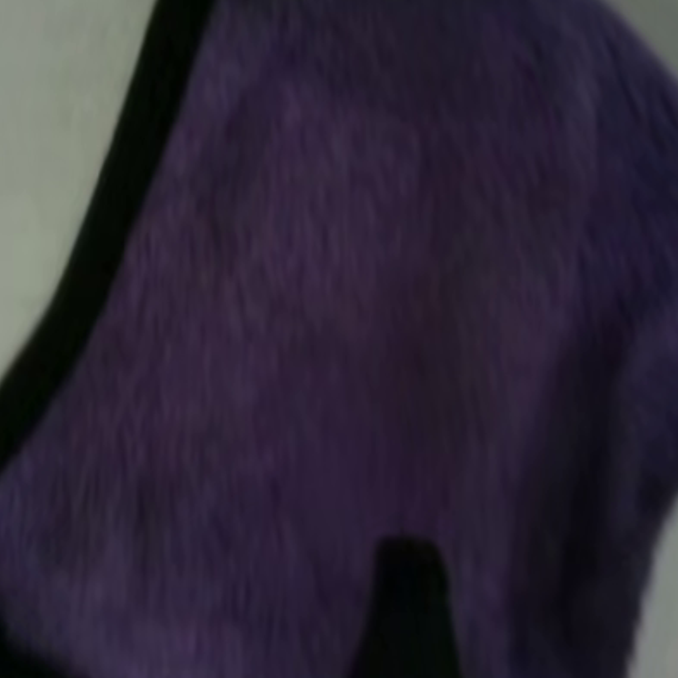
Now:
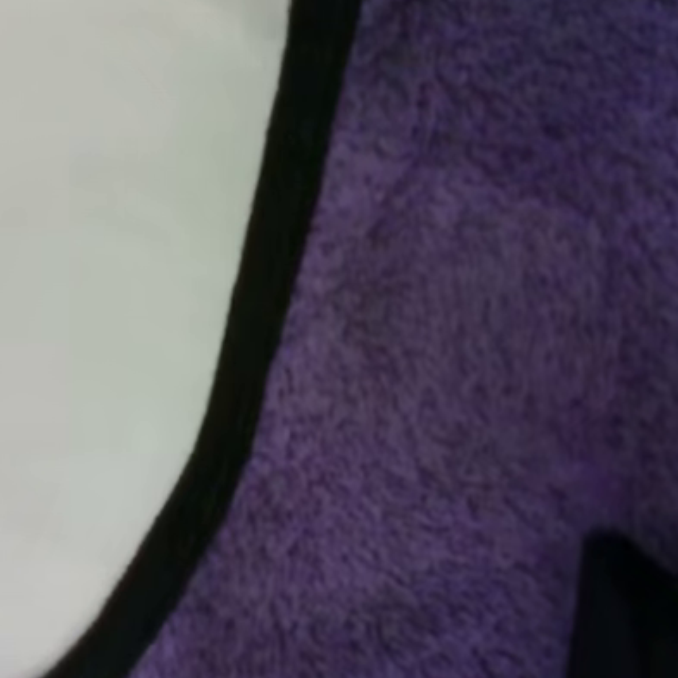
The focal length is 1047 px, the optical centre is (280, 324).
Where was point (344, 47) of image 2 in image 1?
moved
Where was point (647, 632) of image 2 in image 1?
on the gripper
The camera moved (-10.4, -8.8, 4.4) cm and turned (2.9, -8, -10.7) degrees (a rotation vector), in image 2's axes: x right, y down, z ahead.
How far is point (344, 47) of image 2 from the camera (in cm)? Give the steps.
Same point in image 1: it moved, so can't triangulate
Depth by eye: about 11.9 cm
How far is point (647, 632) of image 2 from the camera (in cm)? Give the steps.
Same point in image 1: it moves with the camera, so can't triangulate
Depth by eye: about 10.0 cm
